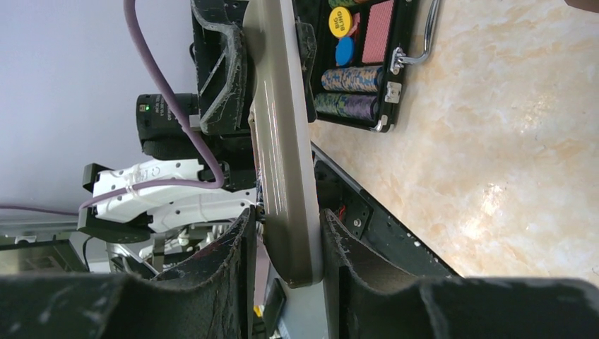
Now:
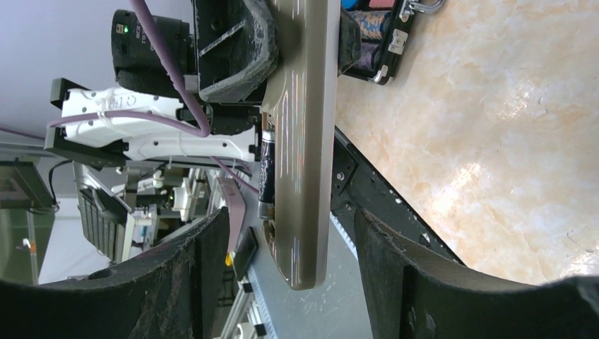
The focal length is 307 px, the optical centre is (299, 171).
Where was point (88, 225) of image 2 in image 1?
hidden
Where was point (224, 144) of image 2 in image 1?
[242, 203]
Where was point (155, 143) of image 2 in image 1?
[177, 212]
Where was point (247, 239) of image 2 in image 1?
[274, 290]
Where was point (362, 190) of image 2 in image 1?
[380, 235]
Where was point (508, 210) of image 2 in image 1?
[528, 248]
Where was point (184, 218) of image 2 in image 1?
hidden
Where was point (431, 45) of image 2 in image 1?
[424, 92]
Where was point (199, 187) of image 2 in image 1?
hidden
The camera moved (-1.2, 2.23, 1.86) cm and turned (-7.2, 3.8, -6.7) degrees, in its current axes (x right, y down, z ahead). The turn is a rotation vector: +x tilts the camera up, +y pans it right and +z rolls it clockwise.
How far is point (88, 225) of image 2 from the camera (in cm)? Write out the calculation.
Match in image 1: hidden, so can't triangulate
Depth ≈ 81.2 cm
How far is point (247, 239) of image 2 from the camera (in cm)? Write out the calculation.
Match in image 1: (274, 290)
Lens distortion: small
With the camera's turn undone = (274, 290) rotated by (7.2, -3.8, 6.7) degrees = (244, 244)
Disparity in y = 244 - 239 = 5 px, too small to triangulate
Depth ≈ 85.1 cm
